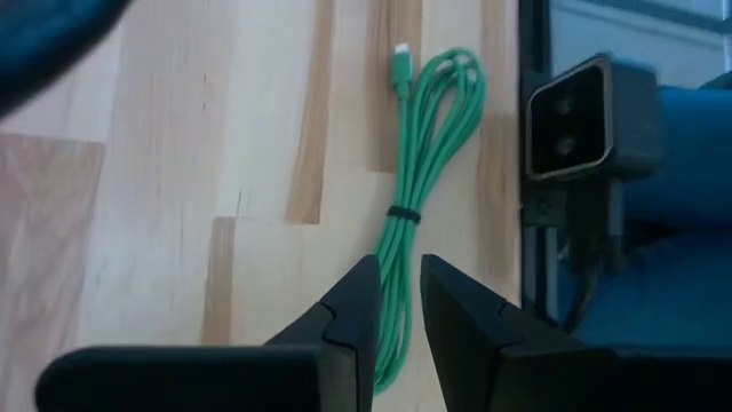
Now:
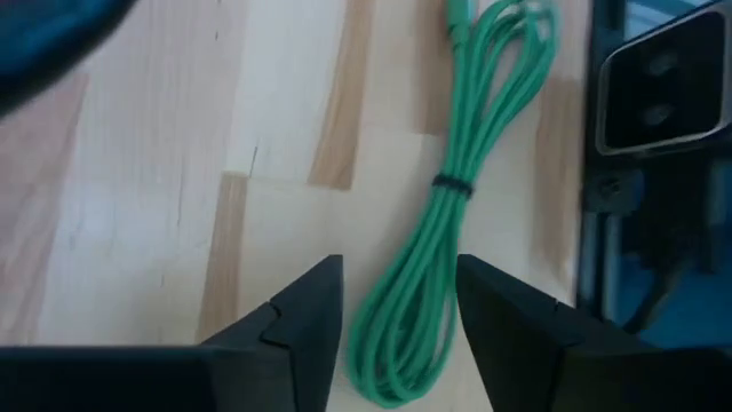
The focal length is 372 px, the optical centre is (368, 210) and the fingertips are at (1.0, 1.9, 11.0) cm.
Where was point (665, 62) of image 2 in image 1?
[567, 104]
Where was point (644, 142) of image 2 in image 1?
[559, 168]
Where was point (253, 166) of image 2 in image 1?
[238, 208]
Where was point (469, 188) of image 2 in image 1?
[416, 216]
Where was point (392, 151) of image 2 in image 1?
[352, 190]
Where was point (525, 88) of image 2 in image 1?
[462, 129]
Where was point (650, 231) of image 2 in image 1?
[575, 241]
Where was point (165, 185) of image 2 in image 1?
[168, 229]
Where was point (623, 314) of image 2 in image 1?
[562, 313]
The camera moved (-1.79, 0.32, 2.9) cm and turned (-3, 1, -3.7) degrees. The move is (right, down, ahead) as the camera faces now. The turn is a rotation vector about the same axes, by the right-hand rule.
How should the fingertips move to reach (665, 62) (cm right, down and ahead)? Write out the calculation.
In image 1: (567, 104)
Lens distortion: small
Without the rotation = (567, 104) rotated by (3, -1, 3.7) degrees = (569, 97)
Shift in x = 569 - 665 = -96 px
Pixels from centre = 569 - 368 = 201 px
Depth = (focal length * move right - pixels from centre * move ahead) / shift = (372 * (-1.79) - 201 * 2.9) / (-96) = (-665.88 - 582.9) / (-96) = -1248.78 / (-96) = 13.0 cm
Right of the camera = (x - centre x) * depth / focal length = (665 - 368) * 13.0 / 372 = 10.4 cm
Down from the camera = (y - centre y) * depth / focal length = (62 - 210) * 13.0 / 372 = -5.2 cm
From the fingertips = (right, down, depth) - fingertips = (10.4, -5.2, 13.0) - (1.0, 1.9, 11.0) = (9.4, -7.1, 2.0) cm
Between the fingers? no
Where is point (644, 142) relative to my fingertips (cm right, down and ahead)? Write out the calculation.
In image 1: (559, 168)
Lens distortion: small
Without the rotation = (559, 168) rotated by (3, -1, 3.7) degrees = (555, 161)
Shift in x = 555 - 644 = -89 px
Pixels from centre = 555 - 368 = 187 px
Depth = (focal length * move right - pixels from centre * move ahead) / shift = (372 * (-1.79) - 187 * 2.9) / (-89) = (-665.88 - 542.3) / (-89) = -1208.18 / (-89) = 13.6 cm
Right of the camera: about 10.3 cm
Down from the camera: about -2.5 cm
From the fingertips = (right, down, depth) - fingertips = (10.3, -2.5, 13.6) - (1.0, 1.9, 11.0) = (9.3, -4.4, 2.6) cm
Between the fingers? no
